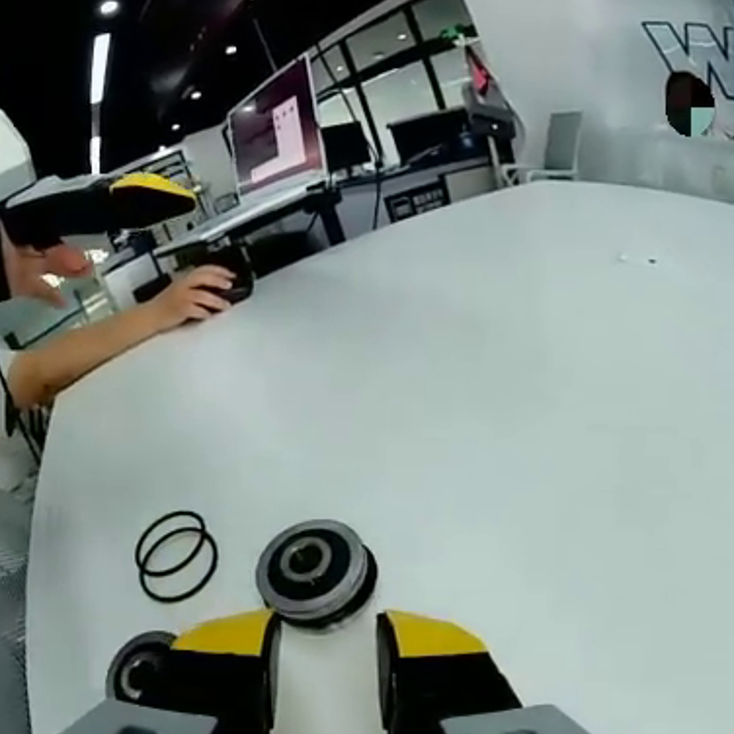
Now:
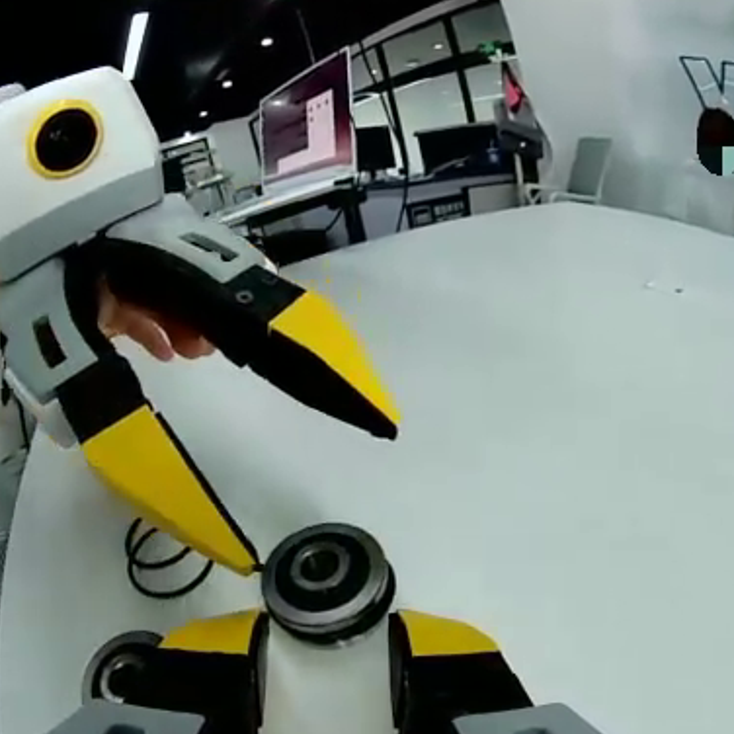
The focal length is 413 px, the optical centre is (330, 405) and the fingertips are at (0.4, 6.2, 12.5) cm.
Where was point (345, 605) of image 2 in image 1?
[330, 592]
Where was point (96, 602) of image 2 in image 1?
[113, 608]
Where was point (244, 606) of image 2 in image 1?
[249, 606]
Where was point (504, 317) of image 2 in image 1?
[478, 307]
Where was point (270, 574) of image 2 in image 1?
[263, 570]
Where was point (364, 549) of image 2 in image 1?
[344, 541]
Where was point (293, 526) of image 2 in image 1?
[281, 525]
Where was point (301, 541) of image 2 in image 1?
[288, 538]
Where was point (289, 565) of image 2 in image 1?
[279, 560]
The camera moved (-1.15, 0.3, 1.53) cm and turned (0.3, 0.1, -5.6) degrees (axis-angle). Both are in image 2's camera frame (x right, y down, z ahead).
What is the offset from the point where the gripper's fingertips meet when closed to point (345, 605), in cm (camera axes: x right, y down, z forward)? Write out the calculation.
Match in image 1: (330, 592)
Lens distortion: too large to triangulate
Depth ≈ 11.5 cm
Right of the camera ≈ 0.5 cm
Down from the camera ≈ 6.1 cm
Offset = (right, down, depth) - fingertips = (0.5, 6.1, 11.5) - (0.4, 6.2, 12.5) = (0.1, -0.1, -1.0) cm
Between the fingers? yes
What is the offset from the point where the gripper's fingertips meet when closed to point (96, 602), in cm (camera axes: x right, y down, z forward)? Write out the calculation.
Match in image 1: (113, 608)
Lens distortion: too large to triangulate
Depth ≈ 14.8 cm
Right of the camera ≈ -10.4 cm
Down from the camera ≈ 8.8 cm
Offset = (right, down, depth) - fingertips = (-10.4, 8.8, 14.8) - (0.4, 6.2, 12.5) = (-10.8, 2.6, 2.3) cm
Between the fingers? no
